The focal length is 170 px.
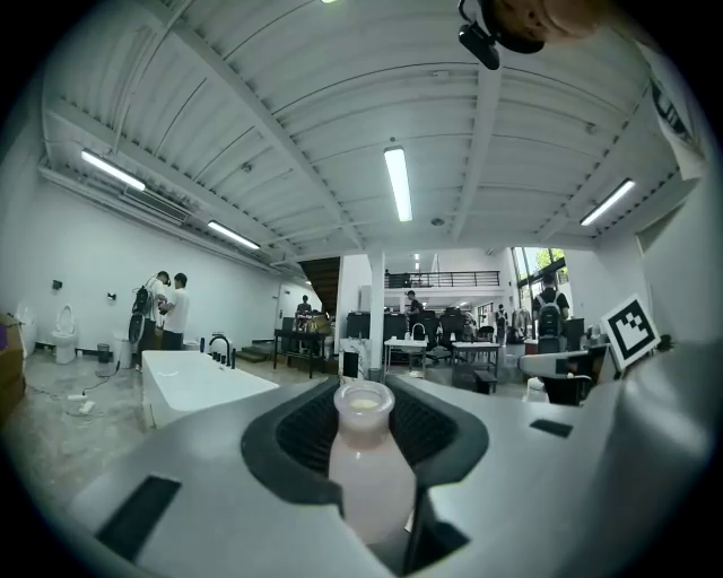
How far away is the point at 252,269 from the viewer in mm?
5434

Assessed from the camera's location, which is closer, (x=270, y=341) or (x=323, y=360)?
(x=323, y=360)

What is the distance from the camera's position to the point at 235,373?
1.463 meters

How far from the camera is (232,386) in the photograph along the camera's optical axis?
1.144 m

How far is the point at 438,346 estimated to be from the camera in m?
4.057

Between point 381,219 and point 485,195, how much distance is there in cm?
200.8

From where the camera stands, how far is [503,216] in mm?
2759

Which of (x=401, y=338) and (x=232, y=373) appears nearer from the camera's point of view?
(x=232, y=373)

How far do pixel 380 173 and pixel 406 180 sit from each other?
0.586m

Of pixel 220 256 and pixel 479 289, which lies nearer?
pixel 220 256

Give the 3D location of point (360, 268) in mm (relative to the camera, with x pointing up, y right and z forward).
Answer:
(934, -77, 6084)

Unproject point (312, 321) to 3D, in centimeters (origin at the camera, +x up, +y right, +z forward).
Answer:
(-70.8, -132.0, 432.5)

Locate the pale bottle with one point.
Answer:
(369, 457)

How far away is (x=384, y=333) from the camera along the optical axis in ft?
13.476

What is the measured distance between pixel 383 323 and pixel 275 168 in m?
3.824

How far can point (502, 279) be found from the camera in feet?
24.210

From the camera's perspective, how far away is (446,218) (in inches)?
125.23

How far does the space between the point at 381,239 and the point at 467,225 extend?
207.6 cm
